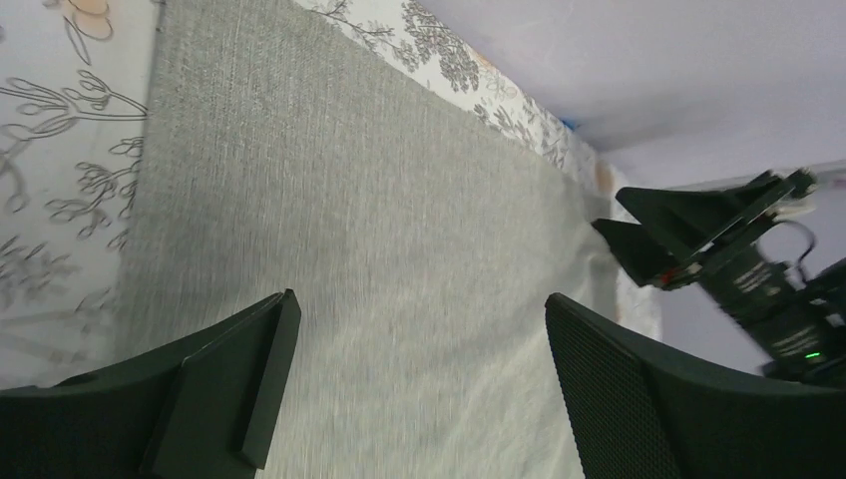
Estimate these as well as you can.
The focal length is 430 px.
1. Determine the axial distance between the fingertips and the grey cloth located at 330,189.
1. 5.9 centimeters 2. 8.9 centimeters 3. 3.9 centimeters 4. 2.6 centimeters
1
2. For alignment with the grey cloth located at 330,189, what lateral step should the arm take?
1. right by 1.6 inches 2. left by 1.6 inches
2
